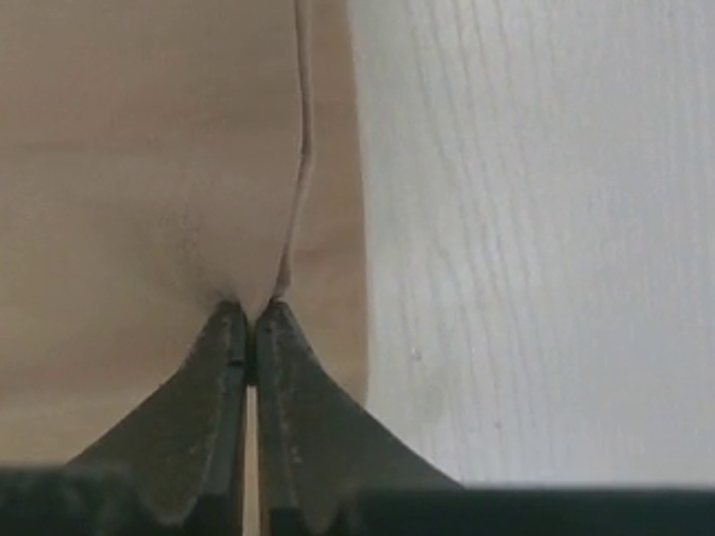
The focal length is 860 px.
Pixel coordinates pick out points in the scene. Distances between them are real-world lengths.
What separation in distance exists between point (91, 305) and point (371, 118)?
90mm

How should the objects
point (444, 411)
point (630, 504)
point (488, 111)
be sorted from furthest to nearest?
point (444, 411) > point (488, 111) > point (630, 504)

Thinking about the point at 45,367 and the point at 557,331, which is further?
the point at 557,331

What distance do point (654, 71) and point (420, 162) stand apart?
0.07 metres

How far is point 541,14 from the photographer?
0.738 ft

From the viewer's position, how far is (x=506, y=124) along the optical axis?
23.6cm

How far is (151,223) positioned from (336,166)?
5.0 cm

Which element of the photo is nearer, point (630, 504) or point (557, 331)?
point (630, 504)

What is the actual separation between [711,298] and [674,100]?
60mm

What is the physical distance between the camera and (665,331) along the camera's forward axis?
26.2cm

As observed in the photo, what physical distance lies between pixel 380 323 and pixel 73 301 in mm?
89

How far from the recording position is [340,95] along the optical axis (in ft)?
0.71

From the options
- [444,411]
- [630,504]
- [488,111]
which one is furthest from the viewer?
[444,411]

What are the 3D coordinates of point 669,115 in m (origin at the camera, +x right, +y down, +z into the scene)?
(0.082, -0.041, 0.237)

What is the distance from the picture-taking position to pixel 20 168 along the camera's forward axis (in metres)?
0.21

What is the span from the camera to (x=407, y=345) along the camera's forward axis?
26.2 centimetres

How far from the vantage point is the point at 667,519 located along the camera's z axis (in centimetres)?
3.5

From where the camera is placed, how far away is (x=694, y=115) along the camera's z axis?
237 mm

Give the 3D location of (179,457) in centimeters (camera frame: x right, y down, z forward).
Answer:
(-1.7, 1.8, 8.2)

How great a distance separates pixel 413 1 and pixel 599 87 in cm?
5.4

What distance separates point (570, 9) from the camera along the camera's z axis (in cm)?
22.5

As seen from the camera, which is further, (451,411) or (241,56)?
(451,411)

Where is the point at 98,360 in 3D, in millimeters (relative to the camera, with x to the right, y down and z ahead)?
(-69, 25, 225)
